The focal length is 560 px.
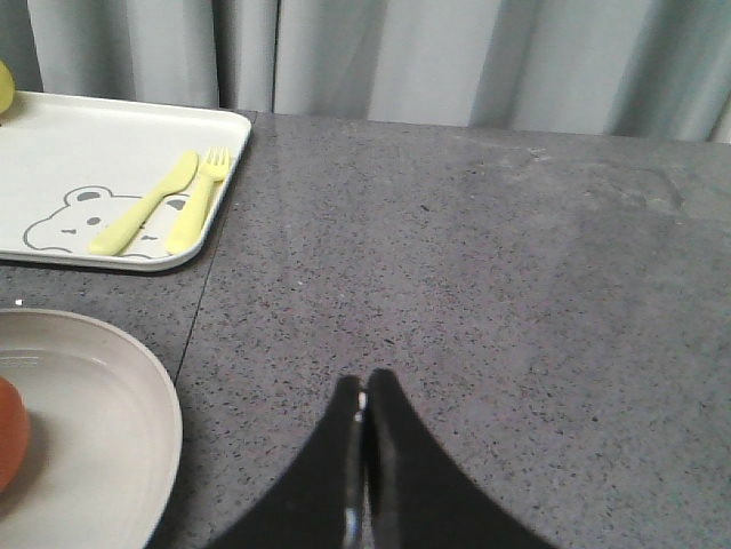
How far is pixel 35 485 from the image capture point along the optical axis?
262 millimetres

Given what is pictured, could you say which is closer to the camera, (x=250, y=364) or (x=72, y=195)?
(x=250, y=364)

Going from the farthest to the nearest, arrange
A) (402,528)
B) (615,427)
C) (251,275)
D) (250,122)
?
(250,122) → (251,275) → (615,427) → (402,528)

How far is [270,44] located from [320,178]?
7.28 inches

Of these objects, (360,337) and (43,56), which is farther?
(43,56)

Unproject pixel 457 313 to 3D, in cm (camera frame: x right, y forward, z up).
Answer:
(6.6, 38.7, -3.6)

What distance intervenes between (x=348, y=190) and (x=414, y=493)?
1.484ft

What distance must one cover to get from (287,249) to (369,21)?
1.046 ft

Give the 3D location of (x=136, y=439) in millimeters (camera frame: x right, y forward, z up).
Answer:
(-112, 280, -88)

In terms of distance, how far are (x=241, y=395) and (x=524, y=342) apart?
0.604 ft

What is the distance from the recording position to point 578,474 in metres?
0.294

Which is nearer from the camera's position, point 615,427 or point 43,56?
point 615,427

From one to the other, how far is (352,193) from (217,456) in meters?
0.282

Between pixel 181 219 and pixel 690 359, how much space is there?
371 millimetres

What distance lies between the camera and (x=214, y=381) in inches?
12.65

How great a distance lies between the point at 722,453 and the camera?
313 millimetres

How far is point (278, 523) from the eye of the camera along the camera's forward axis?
0.066 meters

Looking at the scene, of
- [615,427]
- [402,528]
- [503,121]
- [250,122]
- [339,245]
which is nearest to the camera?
[402,528]

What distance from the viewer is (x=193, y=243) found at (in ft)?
1.325

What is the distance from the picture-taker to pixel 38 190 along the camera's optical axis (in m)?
0.455

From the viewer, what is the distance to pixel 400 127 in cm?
64.4

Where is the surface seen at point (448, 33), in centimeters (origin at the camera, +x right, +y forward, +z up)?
(9.3, 61.2, 24.6)

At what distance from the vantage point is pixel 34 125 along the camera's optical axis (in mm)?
549
